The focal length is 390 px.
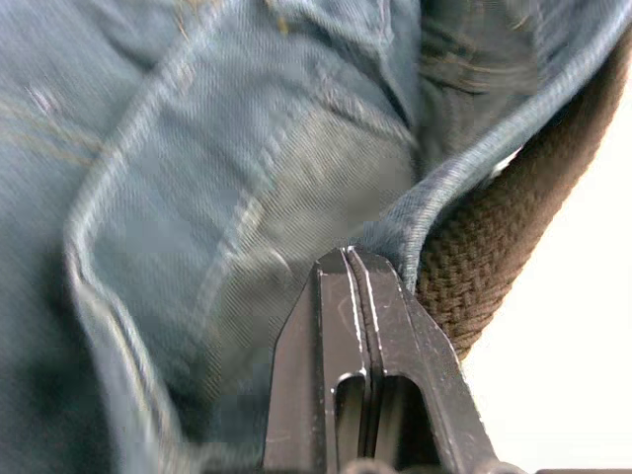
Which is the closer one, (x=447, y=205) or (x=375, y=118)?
(x=447, y=205)

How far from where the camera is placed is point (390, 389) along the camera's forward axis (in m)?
0.06

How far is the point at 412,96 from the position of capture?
155mm

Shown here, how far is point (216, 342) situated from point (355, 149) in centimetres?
8.1

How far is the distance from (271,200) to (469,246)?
6.8cm

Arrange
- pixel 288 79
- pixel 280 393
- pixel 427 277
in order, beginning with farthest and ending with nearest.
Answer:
1. pixel 288 79
2. pixel 427 277
3. pixel 280 393

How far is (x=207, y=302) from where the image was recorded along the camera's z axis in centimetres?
11.8

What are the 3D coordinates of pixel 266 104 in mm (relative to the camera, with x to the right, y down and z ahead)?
(-17, -45, 136)

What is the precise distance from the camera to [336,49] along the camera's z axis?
0.489ft

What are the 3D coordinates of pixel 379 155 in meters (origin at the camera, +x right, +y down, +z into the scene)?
(0.024, -0.029, 0.145)

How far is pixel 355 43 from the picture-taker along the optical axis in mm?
151

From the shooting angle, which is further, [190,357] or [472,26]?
[472,26]

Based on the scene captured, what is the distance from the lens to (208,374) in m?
0.10

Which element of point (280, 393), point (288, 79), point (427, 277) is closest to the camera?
point (280, 393)

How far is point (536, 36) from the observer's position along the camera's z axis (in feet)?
0.48

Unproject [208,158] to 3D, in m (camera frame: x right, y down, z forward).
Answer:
(-0.034, -0.024, 0.127)

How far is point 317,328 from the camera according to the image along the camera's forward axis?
64 mm

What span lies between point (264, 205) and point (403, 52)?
0.279ft

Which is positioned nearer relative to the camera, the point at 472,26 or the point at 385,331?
the point at 385,331

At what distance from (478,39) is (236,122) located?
0.11 metres

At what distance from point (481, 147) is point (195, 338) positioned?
0.09 meters

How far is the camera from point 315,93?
0.14 m
